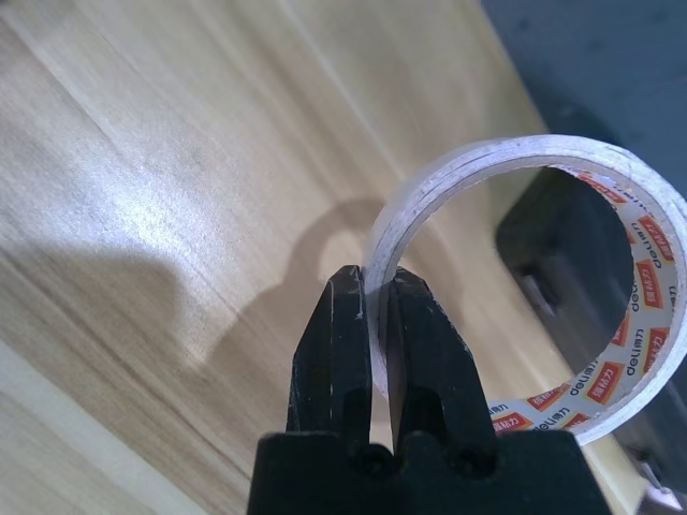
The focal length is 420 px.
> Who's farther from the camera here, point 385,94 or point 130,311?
point 385,94
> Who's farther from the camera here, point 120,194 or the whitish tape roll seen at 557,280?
the whitish tape roll seen at 557,280
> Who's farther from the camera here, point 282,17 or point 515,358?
point 515,358
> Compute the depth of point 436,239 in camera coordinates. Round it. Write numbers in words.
nineteen centimetres
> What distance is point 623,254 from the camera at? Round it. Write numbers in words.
twenty centimetres
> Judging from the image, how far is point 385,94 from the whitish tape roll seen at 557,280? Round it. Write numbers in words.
eleven centimetres
